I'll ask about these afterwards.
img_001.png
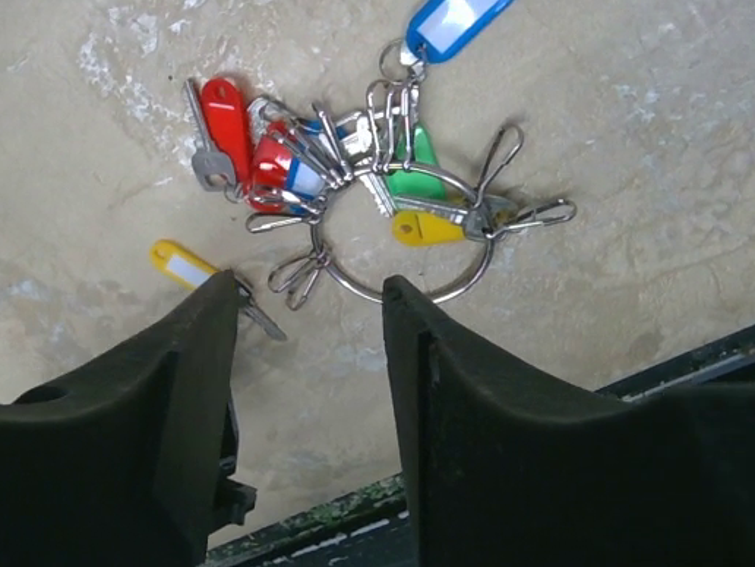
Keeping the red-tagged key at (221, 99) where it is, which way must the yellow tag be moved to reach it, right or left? left
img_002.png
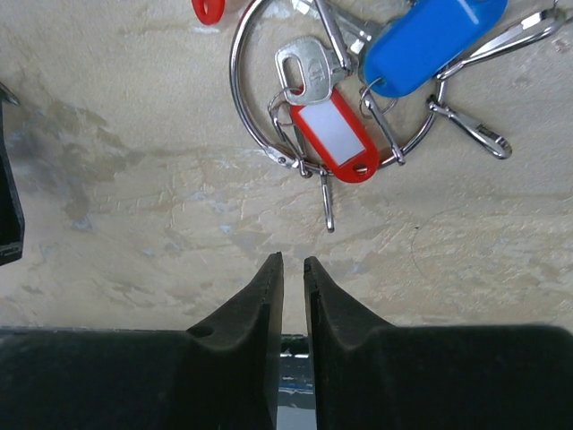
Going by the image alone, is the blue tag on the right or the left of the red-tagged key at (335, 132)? right
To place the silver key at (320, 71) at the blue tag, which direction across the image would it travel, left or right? right
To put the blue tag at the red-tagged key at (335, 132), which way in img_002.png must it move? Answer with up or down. down
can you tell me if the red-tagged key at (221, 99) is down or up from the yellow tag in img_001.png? up
